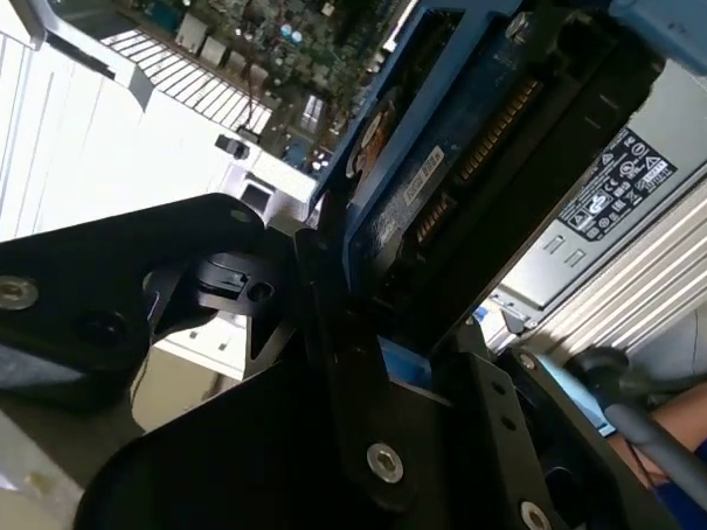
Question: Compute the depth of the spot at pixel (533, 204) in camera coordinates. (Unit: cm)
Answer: 9.7

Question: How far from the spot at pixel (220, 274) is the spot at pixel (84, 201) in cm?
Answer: 45.9

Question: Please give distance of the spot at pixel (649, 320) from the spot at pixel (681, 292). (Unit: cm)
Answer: 4.9

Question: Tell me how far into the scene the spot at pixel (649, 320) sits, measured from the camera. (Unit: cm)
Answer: 55.8

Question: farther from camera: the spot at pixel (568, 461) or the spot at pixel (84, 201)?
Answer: spot at pixel (84, 201)

